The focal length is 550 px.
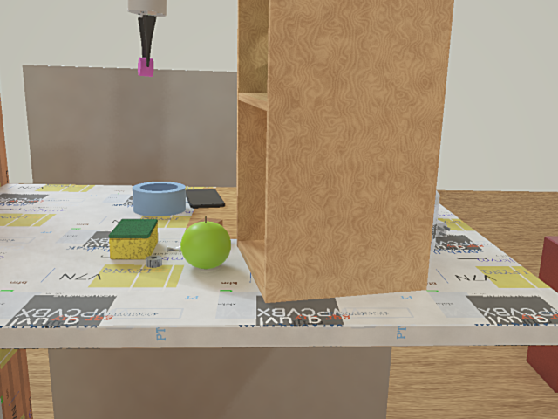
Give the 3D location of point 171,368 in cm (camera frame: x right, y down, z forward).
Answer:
(-33.3, 49.4, 172.7)

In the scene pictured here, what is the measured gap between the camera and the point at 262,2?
83.9 cm

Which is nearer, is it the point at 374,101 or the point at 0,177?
the point at 374,101

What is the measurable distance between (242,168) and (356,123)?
0.269 meters

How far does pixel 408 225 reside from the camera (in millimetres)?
731

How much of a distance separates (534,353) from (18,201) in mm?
2047

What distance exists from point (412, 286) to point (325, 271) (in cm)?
13.1

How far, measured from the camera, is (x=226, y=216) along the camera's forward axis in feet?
3.663

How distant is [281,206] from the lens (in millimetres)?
684

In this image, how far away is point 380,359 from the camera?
5.733 feet

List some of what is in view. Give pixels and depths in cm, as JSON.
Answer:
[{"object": "sponge", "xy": [133, 239], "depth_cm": 85.0}, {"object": "cylinder", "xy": [144, 68], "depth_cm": 95.3}, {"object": "phone", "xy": [204, 198], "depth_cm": 122.2}]

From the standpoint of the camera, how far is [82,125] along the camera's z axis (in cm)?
153.1

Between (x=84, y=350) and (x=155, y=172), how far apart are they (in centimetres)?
59.9

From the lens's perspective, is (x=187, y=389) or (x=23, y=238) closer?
(x=23, y=238)

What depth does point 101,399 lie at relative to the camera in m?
1.744

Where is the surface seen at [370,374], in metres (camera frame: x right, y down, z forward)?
(0.292, 0.529, 1.760)

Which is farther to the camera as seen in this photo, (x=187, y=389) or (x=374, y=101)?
(x=187, y=389)

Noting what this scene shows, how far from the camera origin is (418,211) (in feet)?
2.395
